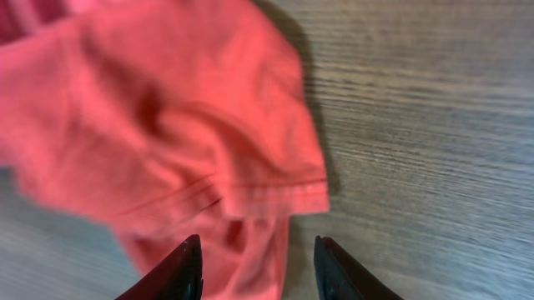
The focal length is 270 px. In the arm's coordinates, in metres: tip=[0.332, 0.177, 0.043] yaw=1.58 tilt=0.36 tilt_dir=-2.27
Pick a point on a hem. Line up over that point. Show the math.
Hem: pixel (275, 196)
Spot straight below the gripper: (285, 208)
Gap right in the picture ≈ -0.004 m
Gap up in the picture ≈ 0.006 m
Picture right, in the arm's axes = (cos(yaw), sin(yaw)) = (cos(1.58), sin(1.58)) = (-0.009, 1.000)
Picture up, in the arm's axes = (-sin(yaw), cos(yaw)) = (-1.000, -0.009)
Move = gap right * picture right + gap up * picture up = -0.004 * (-0.009, 1.000) + 0.006 * (-1.000, -0.009) = (-0.006, -0.004) m
Target = tip + move = (0.332, 0.177) + (-0.006, -0.004) = (0.326, 0.173) m
Length of the move = sqrt((-0.006)^2 + (-0.004)^2) = 0.007 m
Already lined up (within 0.02 m)? 0.007 < 0.02, so yes
